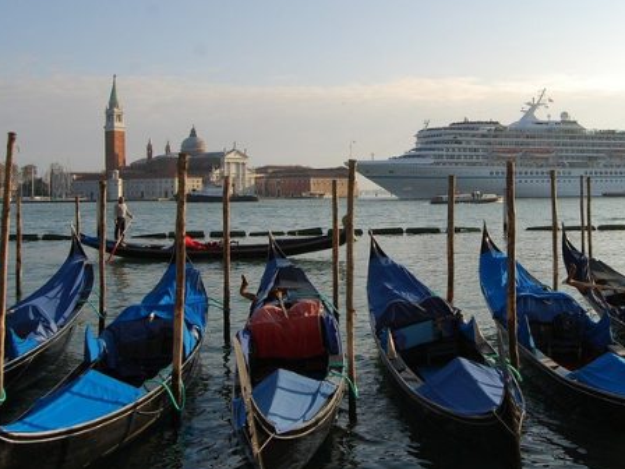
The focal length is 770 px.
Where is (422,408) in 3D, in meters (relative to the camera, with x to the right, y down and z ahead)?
(0.79, 1.26, 5.55)

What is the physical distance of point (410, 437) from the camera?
566 cm

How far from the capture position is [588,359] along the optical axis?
22.6 feet

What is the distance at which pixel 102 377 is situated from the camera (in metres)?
5.51

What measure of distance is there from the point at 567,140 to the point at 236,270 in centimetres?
4104

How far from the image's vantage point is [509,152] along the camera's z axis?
51844mm

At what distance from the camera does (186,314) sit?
7.87 metres

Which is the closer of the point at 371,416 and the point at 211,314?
the point at 371,416

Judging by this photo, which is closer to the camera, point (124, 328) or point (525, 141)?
point (124, 328)

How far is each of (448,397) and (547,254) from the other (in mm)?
13782

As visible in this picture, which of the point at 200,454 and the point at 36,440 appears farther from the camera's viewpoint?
the point at 200,454

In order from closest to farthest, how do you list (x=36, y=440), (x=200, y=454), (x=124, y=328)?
(x=36, y=440) → (x=200, y=454) → (x=124, y=328)

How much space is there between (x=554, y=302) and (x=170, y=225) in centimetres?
3070

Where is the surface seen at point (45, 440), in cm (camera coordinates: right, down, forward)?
(-150, 116, 454)

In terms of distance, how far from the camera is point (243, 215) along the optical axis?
4889 centimetres

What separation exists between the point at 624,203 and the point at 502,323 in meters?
43.5

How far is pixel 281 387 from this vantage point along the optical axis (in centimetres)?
533

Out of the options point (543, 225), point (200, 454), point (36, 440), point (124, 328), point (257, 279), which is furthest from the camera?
point (543, 225)

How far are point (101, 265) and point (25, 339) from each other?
334 centimetres

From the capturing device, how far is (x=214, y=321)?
10.4 metres

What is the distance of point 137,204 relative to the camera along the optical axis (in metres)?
77.3

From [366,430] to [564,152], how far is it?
165 feet

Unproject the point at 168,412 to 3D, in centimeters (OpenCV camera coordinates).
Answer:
(-111, 138, 612)
